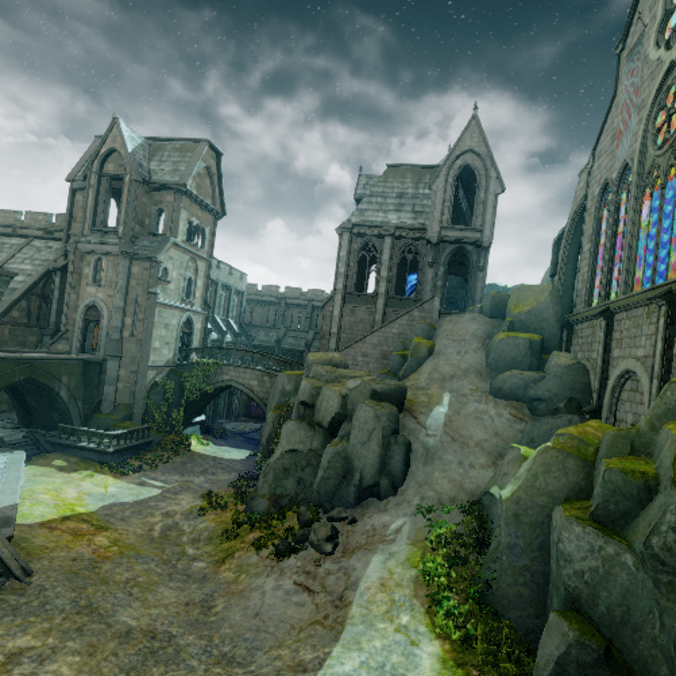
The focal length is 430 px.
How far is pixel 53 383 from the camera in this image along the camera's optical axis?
25529 millimetres

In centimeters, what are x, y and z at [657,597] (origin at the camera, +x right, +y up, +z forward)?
(627, -509, 822)

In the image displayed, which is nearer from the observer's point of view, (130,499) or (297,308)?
(130,499)

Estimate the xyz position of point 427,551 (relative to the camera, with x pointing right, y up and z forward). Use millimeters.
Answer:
(2978, -7132, 14180)

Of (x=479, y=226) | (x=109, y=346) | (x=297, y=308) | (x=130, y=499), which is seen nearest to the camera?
(x=130, y=499)

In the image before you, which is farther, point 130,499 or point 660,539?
point 130,499

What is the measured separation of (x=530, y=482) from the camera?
1280 centimetres

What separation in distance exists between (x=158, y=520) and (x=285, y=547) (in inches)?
292

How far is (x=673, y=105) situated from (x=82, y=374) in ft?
109

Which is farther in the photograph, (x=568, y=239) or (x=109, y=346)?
(x=109, y=346)

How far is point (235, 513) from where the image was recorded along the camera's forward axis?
18.2m

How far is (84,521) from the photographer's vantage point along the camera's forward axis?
17.6 meters

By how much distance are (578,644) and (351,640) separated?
5.83 metres

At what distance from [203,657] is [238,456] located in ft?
69.3

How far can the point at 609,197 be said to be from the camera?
22589 mm

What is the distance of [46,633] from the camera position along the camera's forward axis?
11.0 meters

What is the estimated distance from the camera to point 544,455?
1305 centimetres

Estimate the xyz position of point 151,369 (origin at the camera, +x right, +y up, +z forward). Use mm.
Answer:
(-13160, -2230, 30733)

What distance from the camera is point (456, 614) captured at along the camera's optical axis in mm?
11728

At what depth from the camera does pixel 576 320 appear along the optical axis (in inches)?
915

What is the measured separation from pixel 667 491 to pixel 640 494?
63 cm

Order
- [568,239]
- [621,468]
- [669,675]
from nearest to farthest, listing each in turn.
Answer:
[669,675]
[621,468]
[568,239]

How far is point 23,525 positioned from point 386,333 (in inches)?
887
